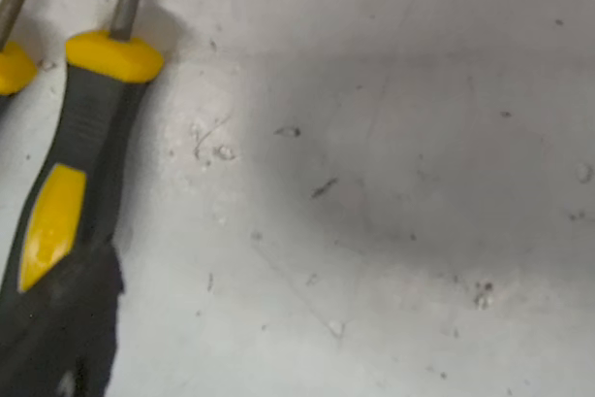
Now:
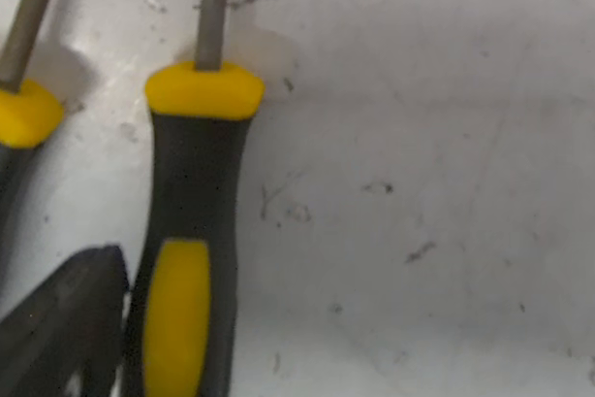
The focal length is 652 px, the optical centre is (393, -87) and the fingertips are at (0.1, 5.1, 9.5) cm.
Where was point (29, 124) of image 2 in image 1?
[6, 77]
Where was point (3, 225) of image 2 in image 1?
out of view
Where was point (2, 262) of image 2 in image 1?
out of view
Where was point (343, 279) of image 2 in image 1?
[262, 210]
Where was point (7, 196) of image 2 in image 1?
out of view
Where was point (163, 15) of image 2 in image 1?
out of view
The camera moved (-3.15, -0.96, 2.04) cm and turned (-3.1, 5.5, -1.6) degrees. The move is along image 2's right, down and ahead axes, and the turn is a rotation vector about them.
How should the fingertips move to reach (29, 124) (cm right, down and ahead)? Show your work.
Match in image 1: (6, 77)
Lens distortion: small
Corrected for the turn = (6, 77) rotated by (3.1, -5.5, 1.6) degrees = (-83, 37)
Shift in x = -83 - 29 = -112 px
Pixels from centre = -83 - 393 = -476 px
Depth = (focal length × move right - pixels from centre × move ahead) / shift = (652 × (-3.15) - (-476) × 2.04) / (-112) = (-2053.8 - (-971.04)) / (-112) = -1082.76 / (-112) = 9.7 cm
Right of the camera ≈ -5.4 cm
Down from the camera ≈ 2.9 cm
From the fingertips = (right, down, depth) - fingertips = (-5.4, 2.9, 9.7) - (0.1, 5.1, 9.5) = (-5.5, -2.2, 0.2) cm
Would closing now pinch that exact spot? no
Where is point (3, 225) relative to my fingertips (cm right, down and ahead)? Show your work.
Match in image 1: out of view, so can't triangulate
Depth by eye ≈ 9.9 cm
Right of the camera ≈ -5.9 cm
Down from the camera ≈ 4.4 cm
From the fingertips = (right, down, depth) - fingertips = (-5.9, 4.4, 9.9) - (0.1, 5.1, 9.5) = (-6.0, -0.7, 0.4) cm
Would closing now pinch that exact spot? no
